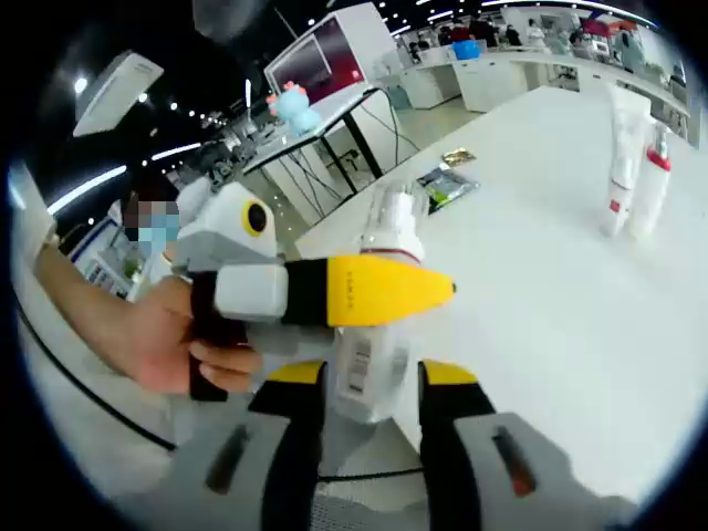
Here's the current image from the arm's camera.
Q: Which has the larger distance to the camera, the surface at (459, 264) or the surface at (235, 232)?
A: The surface at (459, 264).
Q: What is the depth value of the surface at (245, 108) in cm?
A: 376.6 centimeters.
Q: Estimate the distance that separates the surface at (245, 108) and the surface at (216, 383). In cm, please.
A: 564.3 centimeters.
